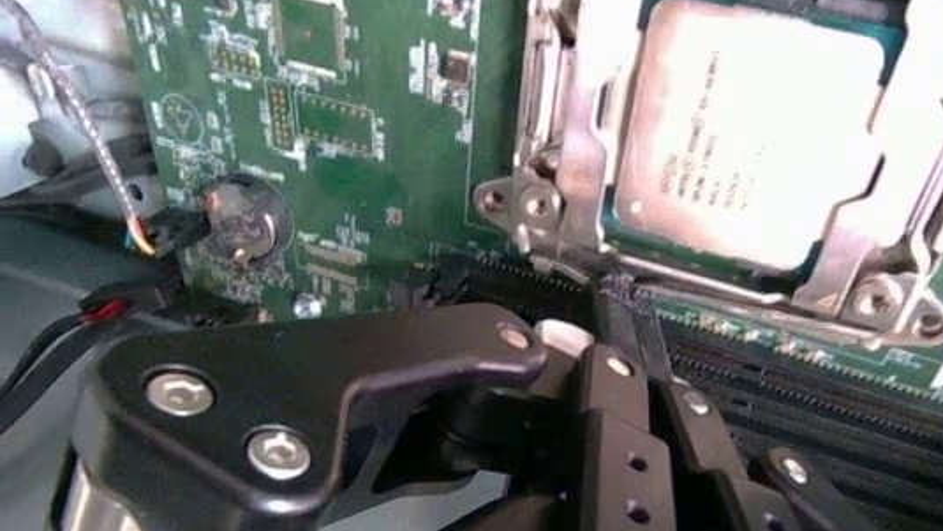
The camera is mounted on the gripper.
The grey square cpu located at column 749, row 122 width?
4.4 centimeters
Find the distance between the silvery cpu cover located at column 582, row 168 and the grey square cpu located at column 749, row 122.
3.3 centimeters
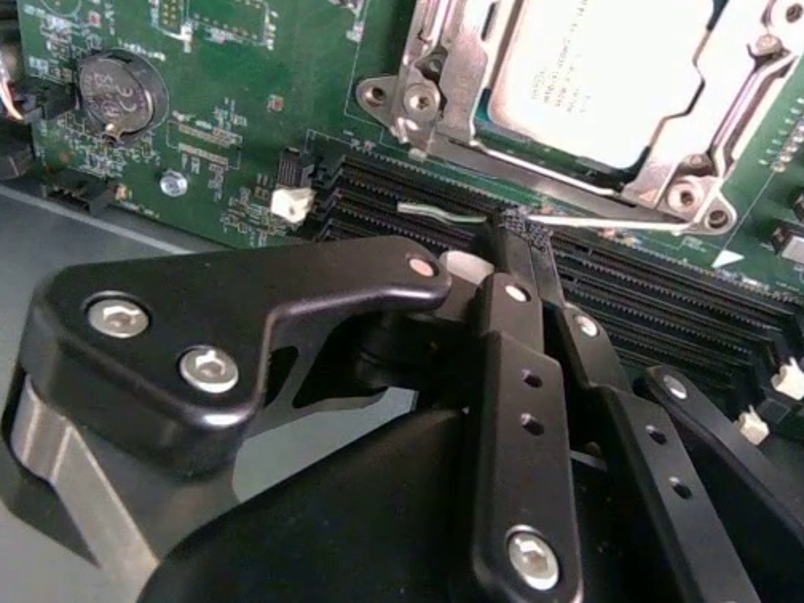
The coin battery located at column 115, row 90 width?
2.3 centimeters
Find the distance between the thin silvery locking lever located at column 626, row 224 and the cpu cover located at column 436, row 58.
6.5 centimeters
